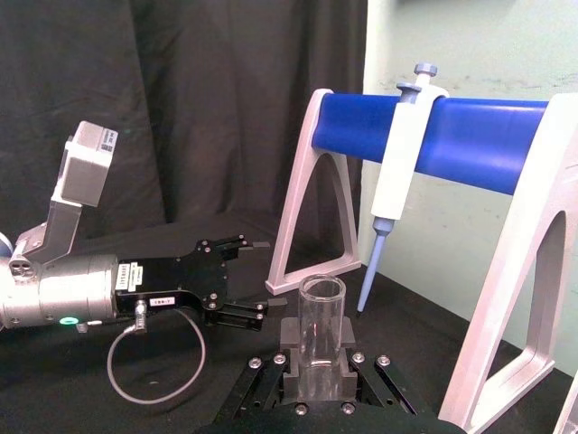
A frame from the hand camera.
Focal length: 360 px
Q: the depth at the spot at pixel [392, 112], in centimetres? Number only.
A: 35.8
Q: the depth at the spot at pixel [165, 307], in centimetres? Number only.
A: 31.7
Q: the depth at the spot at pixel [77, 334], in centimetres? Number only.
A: 42.4
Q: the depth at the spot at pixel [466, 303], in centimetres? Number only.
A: 79.0
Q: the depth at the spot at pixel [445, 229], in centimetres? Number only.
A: 79.2
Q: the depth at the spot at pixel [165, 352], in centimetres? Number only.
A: 39.8
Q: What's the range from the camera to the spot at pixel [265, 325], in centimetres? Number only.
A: 44.9
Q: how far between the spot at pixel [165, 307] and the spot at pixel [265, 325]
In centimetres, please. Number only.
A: 16.5
